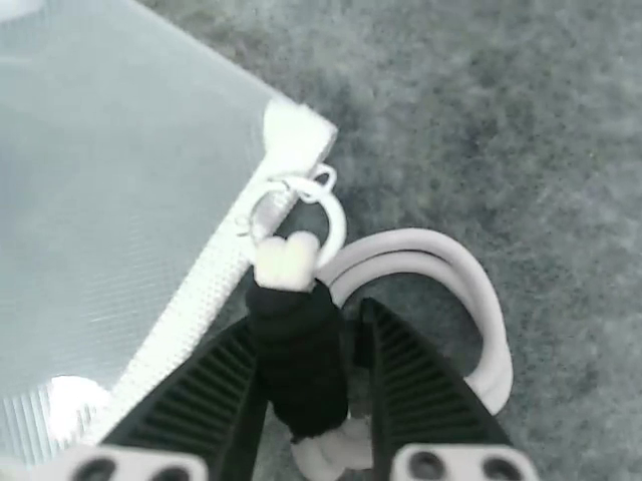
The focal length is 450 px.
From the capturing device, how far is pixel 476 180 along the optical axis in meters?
0.15

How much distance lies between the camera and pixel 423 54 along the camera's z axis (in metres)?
0.16

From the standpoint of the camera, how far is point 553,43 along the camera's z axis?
0.514 feet

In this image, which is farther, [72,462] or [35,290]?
[35,290]

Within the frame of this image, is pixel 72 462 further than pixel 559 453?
No

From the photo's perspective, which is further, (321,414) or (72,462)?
(321,414)

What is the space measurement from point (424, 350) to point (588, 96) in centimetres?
11.2

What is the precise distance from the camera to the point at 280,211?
0.448ft

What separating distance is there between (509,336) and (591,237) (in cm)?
4.3

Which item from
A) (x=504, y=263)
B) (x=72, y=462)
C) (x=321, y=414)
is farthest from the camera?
(x=504, y=263)

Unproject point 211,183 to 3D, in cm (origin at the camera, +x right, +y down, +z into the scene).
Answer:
(-3.9, -1.9, 14.8)

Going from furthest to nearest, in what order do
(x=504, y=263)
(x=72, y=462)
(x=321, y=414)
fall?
(x=504, y=263) > (x=321, y=414) > (x=72, y=462)

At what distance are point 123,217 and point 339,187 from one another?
7.1cm

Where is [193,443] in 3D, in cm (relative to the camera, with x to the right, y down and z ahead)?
(-2.4, 3.6, 8.1)

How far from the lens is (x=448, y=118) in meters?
0.16

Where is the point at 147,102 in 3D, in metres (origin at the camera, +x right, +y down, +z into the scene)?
(-0.060, -0.046, 0.150)

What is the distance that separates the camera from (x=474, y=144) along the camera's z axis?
155 millimetres

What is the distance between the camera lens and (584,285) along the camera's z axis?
15.2cm

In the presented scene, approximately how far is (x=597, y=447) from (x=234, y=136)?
0.518 feet

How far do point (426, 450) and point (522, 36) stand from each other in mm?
143

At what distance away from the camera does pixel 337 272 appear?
137 mm

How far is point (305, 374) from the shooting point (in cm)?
10.3

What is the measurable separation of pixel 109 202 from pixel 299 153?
6.5 cm
